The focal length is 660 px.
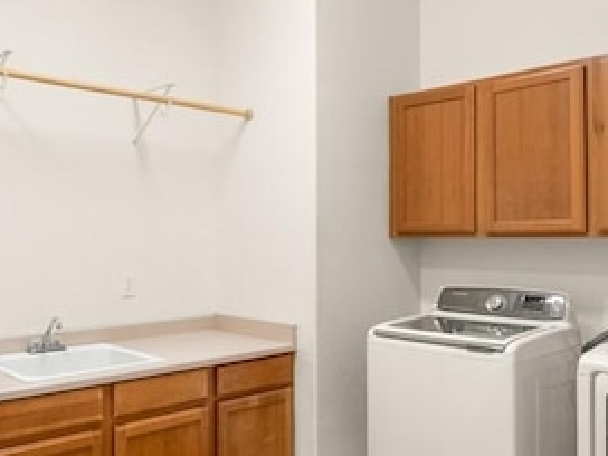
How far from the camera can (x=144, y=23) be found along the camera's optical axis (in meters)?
3.30

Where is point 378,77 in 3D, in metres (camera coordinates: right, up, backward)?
(0.36, 0.77, -3.51)

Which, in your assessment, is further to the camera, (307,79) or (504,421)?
(307,79)

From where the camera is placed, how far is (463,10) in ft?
11.9

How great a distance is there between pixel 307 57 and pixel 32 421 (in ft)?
6.63

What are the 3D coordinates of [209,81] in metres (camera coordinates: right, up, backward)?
(-0.53, 0.80, -3.61)

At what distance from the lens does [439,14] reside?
3.73 m

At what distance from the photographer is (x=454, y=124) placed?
10.8 feet

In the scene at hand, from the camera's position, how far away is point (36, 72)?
2.84m

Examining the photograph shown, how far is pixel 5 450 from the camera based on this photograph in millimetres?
2131

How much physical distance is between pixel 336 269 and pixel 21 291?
1.46 metres

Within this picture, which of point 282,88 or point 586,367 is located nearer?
point 586,367

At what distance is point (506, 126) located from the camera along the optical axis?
312 centimetres

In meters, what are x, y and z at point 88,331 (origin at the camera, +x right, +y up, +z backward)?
(-1.01, -0.49, -2.99)

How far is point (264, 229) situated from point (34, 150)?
3.85ft

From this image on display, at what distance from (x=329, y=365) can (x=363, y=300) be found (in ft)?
1.27

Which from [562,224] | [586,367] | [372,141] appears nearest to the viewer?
[586,367]

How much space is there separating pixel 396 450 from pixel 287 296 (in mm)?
864

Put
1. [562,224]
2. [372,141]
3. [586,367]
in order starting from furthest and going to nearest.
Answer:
[372,141] > [562,224] > [586,367]

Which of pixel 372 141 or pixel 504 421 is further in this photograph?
pixel 372 141

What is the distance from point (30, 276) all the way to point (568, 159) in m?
2.35

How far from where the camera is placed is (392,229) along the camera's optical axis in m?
3.53

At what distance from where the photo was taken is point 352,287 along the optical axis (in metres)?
3.33
